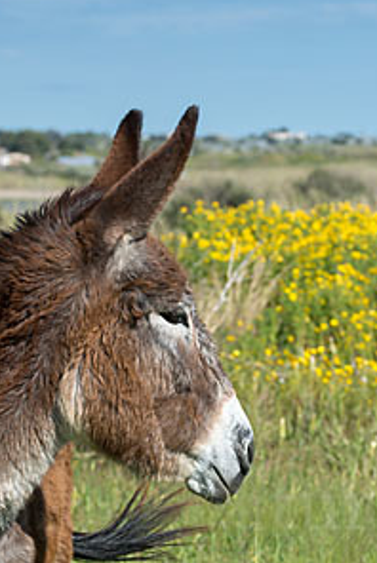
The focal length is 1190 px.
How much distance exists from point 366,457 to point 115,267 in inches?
206

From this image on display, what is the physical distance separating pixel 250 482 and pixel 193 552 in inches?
63.1

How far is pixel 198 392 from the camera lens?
10.3ft

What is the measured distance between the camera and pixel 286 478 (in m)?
7.66

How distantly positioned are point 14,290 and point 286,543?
3.49 metres

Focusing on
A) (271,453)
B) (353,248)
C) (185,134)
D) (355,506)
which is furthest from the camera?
(353,248)

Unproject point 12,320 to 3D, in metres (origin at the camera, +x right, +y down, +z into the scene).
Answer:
(-0.46, 0.10, 3.10)

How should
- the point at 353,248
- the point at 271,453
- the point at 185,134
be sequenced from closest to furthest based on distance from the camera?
the point at 185,134
the point at 271,453
the point at 353,248

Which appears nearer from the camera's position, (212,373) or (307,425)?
(212,373)

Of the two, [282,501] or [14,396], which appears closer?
[14,396]

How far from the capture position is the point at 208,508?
6780 mm

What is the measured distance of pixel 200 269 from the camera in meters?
11.2

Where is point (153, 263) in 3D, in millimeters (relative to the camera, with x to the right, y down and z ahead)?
(-92, -47, 3109)

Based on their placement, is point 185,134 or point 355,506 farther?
point 355,506

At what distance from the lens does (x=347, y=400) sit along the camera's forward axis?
900 centimetres

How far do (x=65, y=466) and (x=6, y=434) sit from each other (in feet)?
3.03

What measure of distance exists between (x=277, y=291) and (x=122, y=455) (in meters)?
8.35

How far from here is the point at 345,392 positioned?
29.4 feet

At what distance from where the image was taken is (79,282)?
10.1 feet

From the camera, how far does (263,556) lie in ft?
19.2

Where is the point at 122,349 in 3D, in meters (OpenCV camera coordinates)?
(-0.17, 0.17, 3.06)

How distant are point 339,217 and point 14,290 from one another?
9794mm

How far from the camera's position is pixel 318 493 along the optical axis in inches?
286
